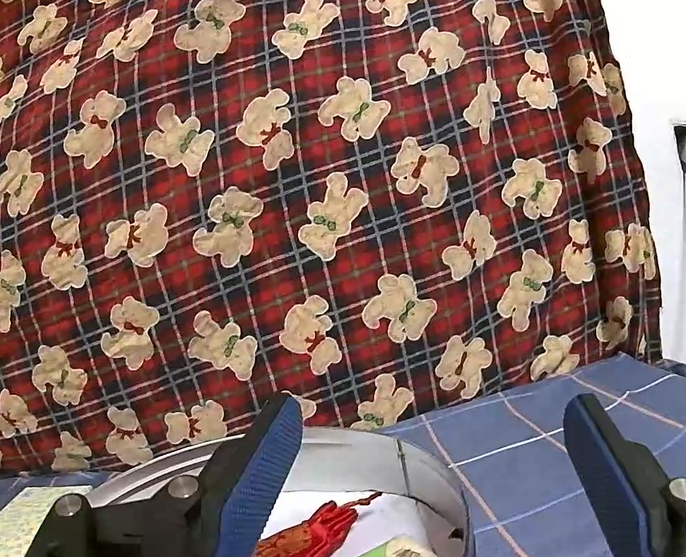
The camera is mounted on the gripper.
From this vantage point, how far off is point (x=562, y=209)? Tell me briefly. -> Looks like 44.8 cm.
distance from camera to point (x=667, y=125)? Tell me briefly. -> Roughly 47.2 cm.
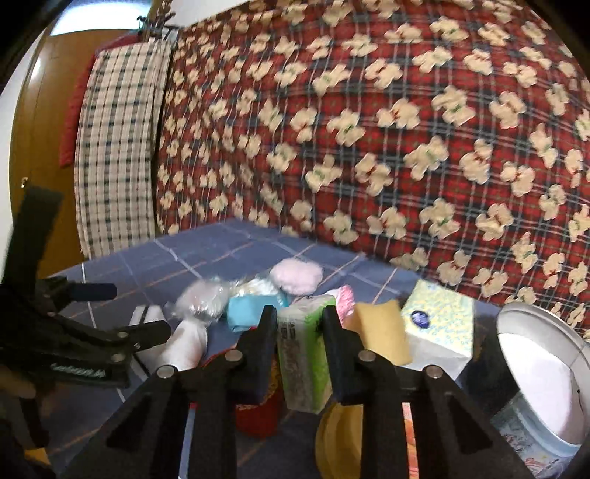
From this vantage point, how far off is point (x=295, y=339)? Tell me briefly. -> Looks like 10.8 cm.
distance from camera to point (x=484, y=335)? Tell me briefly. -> Roughly 23.9 cm.
